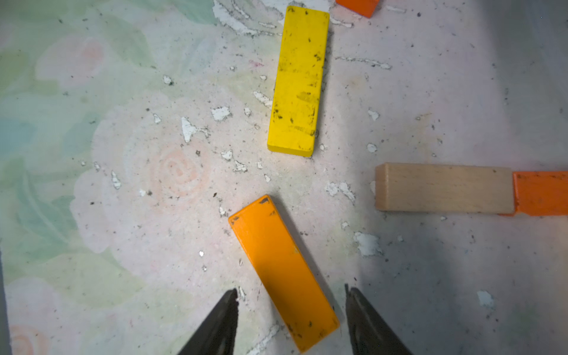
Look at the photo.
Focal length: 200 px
In camera coordinates, the amber bar seen at (276,264) has a depth of 4.8 inches.
Looking through the camera, the spot at (374,77) is about 5.9 inches away.
Taking depth into account, the spot at (389,320) and the spot at (374,77) are 6.4 inches apart.
The estimated depth of the spot at (194,168) from the camera is 5.3 inches.
